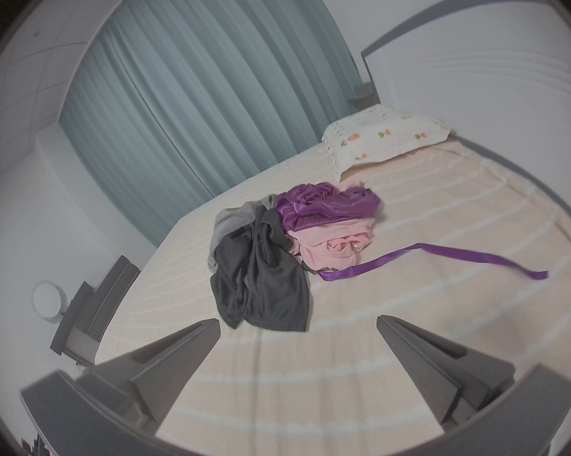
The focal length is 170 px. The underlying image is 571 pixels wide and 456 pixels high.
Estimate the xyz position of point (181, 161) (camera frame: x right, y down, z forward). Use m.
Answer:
(-1.057, -0.677, 1.556)

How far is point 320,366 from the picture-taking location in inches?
8.08

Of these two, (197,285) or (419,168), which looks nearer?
(419,168)

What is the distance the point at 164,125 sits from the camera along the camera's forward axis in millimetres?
1324

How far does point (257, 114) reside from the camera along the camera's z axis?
4.179 feet

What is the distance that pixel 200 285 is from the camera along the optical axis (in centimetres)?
52.7

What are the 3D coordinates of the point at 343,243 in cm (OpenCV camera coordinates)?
(11.2, 2.9, 32.2)

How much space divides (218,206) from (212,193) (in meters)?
0.756

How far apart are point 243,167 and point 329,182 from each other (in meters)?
1.201

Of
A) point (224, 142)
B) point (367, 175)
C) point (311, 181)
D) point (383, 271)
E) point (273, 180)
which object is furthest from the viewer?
point (224, 142)

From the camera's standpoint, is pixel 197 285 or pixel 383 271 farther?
pixel 197 285

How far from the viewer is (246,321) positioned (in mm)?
337

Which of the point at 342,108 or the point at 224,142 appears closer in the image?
the point at 342,108

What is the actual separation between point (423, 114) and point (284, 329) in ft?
2.911

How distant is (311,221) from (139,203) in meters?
2.571

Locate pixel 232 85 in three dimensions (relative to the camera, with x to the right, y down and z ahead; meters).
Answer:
(-0.432, -1.139, 1.128)

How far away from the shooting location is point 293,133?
136.0cm

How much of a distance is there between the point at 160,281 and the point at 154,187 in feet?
5.166

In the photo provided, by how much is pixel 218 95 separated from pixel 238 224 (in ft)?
4.355

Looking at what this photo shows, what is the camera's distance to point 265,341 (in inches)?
11.05

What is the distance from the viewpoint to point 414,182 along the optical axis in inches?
15.00

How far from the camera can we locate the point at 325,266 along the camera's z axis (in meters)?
0.322

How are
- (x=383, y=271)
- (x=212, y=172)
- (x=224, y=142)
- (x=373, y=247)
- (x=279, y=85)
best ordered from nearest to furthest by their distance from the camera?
(x=383, y=271), (x=373, y=247), (x=279, y=85), (x=224, y=142), (x=212, y=172)
